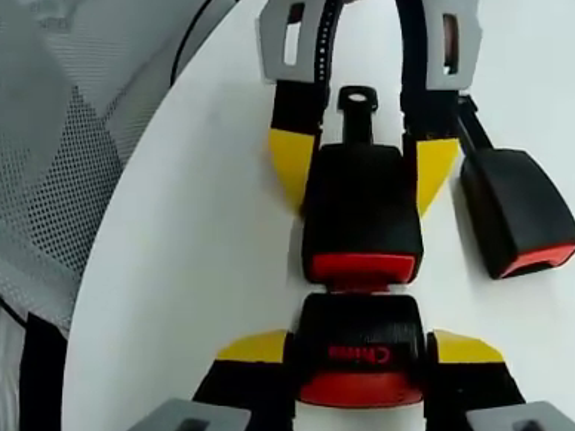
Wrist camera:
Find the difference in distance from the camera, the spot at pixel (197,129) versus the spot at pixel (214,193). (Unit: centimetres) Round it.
4

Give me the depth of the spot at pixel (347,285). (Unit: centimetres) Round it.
13

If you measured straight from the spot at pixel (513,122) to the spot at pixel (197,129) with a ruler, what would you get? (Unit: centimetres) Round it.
25

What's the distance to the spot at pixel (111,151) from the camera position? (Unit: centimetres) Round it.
25

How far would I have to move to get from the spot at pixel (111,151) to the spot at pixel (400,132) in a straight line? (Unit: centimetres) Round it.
24

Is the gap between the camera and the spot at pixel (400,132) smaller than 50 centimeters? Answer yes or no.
yes

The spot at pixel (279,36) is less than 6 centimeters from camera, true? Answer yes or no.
no

